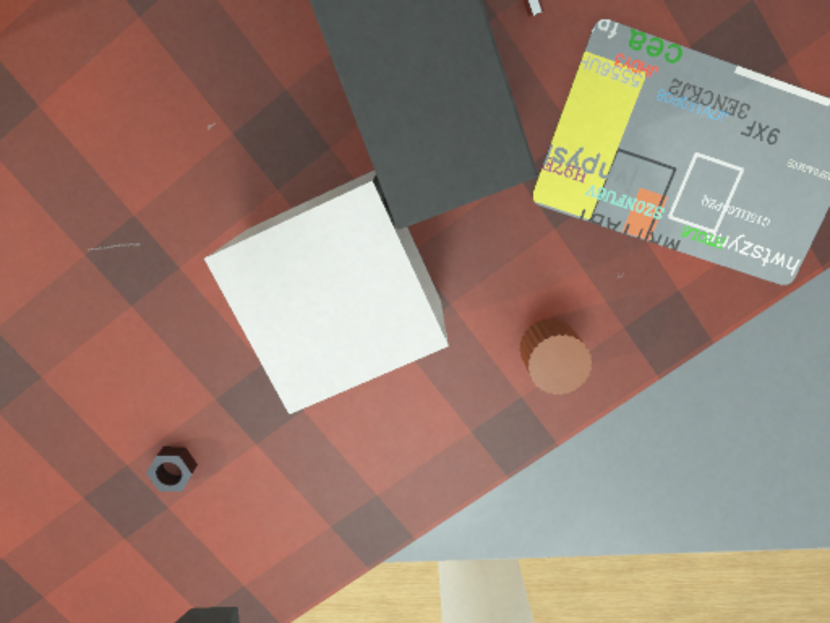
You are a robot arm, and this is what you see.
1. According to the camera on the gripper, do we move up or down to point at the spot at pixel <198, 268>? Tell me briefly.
Should be up.
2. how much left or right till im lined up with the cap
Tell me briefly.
Best guess: 2.1 centimeters to the right.
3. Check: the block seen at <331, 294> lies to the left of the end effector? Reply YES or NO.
YES
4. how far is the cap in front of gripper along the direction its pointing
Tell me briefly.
9.5 centimeters more.
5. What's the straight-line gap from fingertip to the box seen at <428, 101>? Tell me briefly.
I'd put it at 10.5 centimeters.
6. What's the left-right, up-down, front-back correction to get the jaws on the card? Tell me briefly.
Roughly 6.1 centimeters to the right, 6.4 centimeters up and 11.3 centimeters forward.
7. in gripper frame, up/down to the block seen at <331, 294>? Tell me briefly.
Moving 3.5 centimeters up aligns it.
